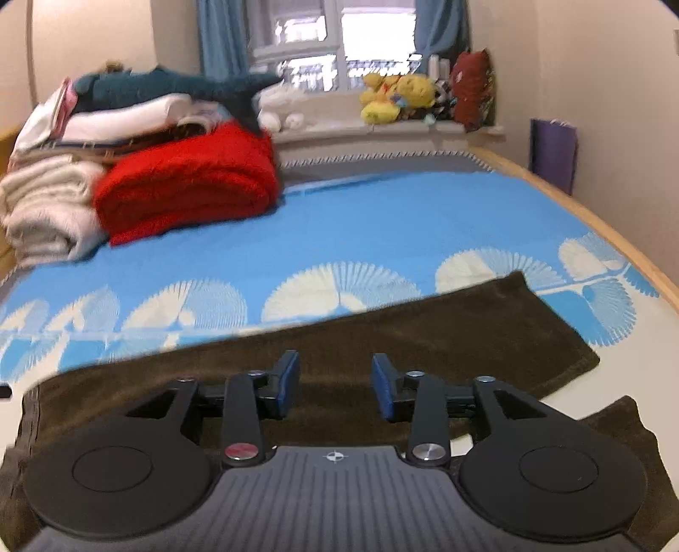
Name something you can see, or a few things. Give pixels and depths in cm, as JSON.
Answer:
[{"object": "stuffed shark", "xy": [170, 87], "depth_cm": 77.7}]

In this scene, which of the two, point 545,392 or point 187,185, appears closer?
point 545,392

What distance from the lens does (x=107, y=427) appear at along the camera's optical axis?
2.14 inches

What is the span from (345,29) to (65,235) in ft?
6.458

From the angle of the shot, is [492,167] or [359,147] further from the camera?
[359,147]

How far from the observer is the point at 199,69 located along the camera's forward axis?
4.643 ft

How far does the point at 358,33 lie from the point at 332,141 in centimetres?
112.8

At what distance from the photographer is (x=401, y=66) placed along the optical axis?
67.30 inches

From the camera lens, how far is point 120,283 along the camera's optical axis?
0.657 metres

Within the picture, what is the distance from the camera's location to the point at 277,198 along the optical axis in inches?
35.34

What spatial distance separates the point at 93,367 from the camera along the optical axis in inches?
16.35

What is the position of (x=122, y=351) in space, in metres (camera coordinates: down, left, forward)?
(0.120, 0.388, 0.472)

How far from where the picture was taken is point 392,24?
154.7 centimetres

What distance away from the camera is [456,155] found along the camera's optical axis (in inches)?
48.53

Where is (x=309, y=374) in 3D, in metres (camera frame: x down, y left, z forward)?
(0.117, 0.036, 0.403)

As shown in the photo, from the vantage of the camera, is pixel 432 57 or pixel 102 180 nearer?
pixel 102 180

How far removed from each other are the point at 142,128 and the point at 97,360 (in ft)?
2.254

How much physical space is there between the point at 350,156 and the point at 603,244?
100.7 cm
